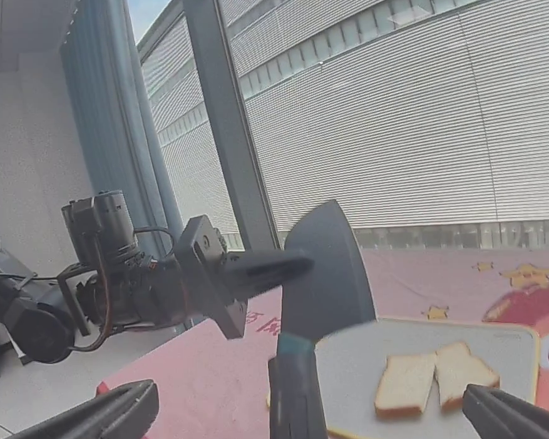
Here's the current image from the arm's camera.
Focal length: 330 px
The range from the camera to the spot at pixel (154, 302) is 265 millimeters.
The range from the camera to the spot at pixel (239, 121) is 1513 millimeters.
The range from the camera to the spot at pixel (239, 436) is 273 millimeters.
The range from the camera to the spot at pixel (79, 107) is 2668 millimeters.
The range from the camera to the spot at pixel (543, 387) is 203 millimeters.
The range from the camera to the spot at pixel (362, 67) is 1042 millimeters.
